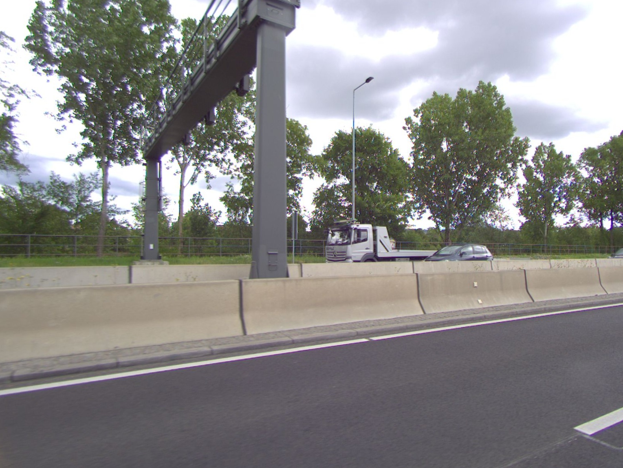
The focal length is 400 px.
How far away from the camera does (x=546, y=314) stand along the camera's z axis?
25.2ft

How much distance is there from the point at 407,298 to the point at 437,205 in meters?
37.7

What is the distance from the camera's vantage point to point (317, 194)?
35939 millimetres

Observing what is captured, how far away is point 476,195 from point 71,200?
119 ft

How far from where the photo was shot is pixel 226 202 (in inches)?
1272

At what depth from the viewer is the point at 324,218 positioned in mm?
35460

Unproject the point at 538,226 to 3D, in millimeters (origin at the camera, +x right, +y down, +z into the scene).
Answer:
(31472, -976, 53965)

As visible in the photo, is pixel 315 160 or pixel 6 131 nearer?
pixel 6 131

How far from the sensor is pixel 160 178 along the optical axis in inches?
785

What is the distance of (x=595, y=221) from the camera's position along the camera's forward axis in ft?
194

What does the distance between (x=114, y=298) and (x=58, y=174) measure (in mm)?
28137

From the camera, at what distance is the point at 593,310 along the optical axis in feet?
26.9

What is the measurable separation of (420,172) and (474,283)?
115ft

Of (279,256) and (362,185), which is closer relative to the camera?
(279,256)

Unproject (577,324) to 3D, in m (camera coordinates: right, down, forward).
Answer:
(4.63, 1.52, 6.74)

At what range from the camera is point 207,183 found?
3088cm

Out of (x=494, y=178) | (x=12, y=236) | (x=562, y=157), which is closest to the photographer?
(x=12, y=236)

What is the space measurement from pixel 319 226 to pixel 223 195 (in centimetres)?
1009

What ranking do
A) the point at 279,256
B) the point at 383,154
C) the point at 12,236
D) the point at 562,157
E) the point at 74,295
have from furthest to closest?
the point at 562,157
the point at 383,154
the point at 12,236
the point at 279,256
the point at 74,295

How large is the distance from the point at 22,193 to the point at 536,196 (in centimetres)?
5543

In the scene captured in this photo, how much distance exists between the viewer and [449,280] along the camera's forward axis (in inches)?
319

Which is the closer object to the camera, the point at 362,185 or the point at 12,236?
the point at 12,236

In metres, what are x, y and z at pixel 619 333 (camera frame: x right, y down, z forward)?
(4.96, 1.54, 6.21)
